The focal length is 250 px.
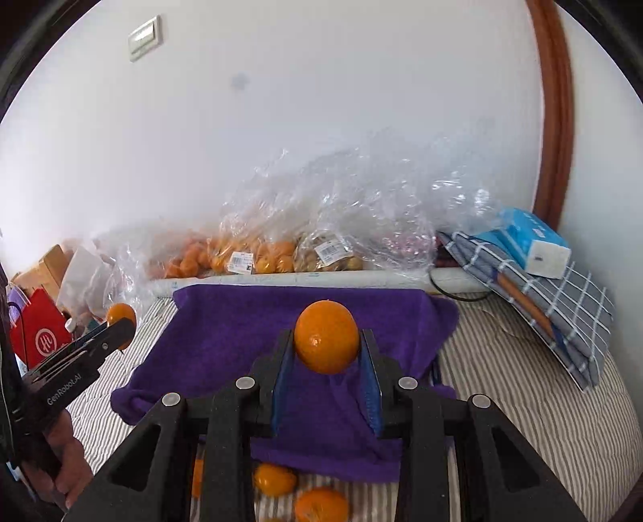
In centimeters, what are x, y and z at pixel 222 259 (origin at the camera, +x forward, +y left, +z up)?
(42.7, 18.7, 2.4)

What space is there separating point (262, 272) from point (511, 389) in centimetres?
37.9

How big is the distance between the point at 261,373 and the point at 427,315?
22.2cm

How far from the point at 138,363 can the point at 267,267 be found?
260 mm

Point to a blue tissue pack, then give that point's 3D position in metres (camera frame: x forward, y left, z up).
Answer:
(531,241), at (0.259, -0.293, 0.045)

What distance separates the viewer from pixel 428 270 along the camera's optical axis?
11.96 inches

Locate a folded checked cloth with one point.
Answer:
[563,309]

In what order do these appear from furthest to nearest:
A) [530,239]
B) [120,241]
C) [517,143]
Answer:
[517,143]
[120,241]
[530,239]

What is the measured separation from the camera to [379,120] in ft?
1.153

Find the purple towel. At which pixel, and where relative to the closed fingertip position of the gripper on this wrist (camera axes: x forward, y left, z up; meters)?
(225, 333), offset (0.176, 0.134, -0.045)

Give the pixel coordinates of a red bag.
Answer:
(38, 333)

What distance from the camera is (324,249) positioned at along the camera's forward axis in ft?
1.245

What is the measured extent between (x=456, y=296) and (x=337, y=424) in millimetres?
235

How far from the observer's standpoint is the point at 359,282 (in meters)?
0.321

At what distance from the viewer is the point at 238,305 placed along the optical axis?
0.331 m

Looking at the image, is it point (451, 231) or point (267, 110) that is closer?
point (451, 231)

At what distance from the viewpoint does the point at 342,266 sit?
36.9 cm

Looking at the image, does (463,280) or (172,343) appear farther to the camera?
(463,280)

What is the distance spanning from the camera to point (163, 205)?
0.450 meters

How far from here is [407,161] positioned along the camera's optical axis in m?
0.286

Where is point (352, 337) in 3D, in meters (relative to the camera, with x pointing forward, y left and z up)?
(0.108, -0.012, -0.029)
